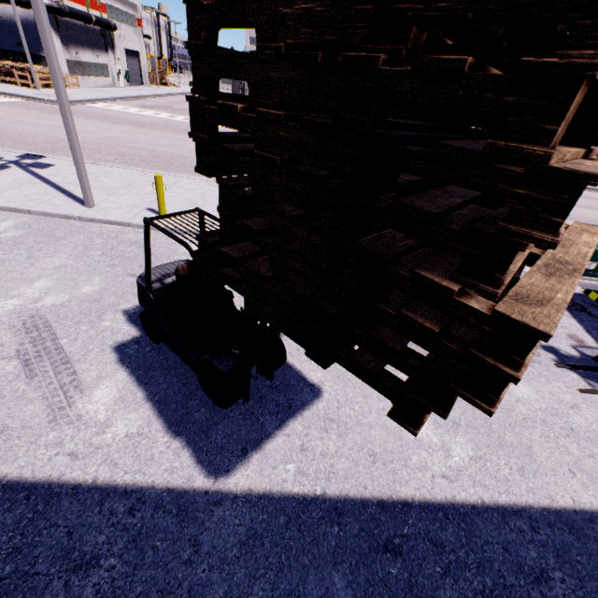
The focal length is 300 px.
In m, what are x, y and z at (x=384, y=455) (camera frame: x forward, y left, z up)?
(4.11, -1.17, -2.15)

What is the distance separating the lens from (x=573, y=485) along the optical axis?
4152mm

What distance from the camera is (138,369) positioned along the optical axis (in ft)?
15.3

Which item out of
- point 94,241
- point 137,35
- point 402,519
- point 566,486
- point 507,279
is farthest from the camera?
point 137,35

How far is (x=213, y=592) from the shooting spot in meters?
2.79

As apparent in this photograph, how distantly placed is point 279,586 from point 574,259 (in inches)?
143

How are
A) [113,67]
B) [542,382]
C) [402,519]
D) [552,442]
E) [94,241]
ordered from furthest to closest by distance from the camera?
[113,67]
[94,241]
[542,382]
[552,442]
[402,519]

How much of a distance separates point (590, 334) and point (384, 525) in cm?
762

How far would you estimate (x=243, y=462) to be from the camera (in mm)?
3768

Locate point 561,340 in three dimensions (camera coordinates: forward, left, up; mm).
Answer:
(7004, -6139, -974)

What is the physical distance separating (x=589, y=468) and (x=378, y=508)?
342 cm

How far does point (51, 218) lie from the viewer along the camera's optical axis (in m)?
8.22

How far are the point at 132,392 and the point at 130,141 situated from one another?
1832cm

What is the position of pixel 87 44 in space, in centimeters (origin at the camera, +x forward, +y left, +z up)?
(3531, 2499, 3007)

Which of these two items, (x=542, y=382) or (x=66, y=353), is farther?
(x=542, y=382)

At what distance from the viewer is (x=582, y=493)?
4.07 meters

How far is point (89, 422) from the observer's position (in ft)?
12.7

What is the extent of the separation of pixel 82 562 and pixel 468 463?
4626 millimetres

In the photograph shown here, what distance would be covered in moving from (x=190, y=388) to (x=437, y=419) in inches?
153

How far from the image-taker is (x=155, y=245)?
25.7 ft

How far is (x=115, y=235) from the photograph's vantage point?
7938mm

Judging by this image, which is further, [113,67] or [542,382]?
[113,67]
